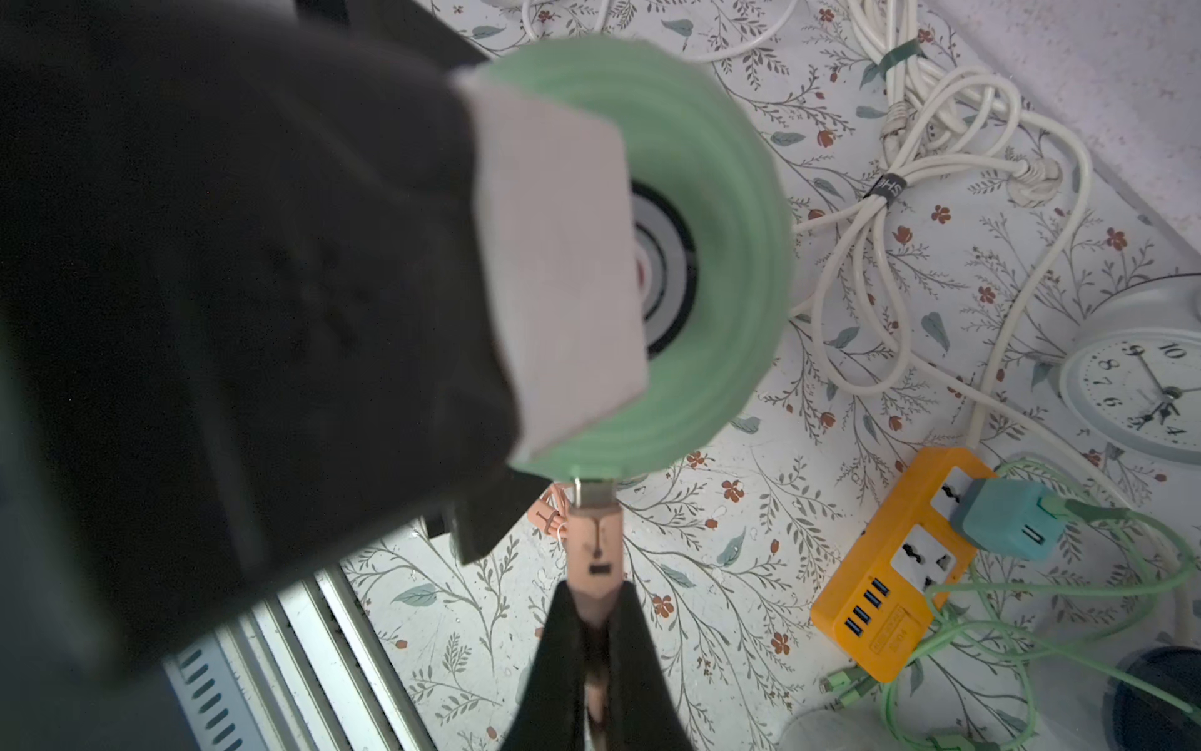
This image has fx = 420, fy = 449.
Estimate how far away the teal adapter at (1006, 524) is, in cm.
24.8
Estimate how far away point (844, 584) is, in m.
0.301
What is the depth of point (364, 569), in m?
0.324
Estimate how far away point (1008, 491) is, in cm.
26.6
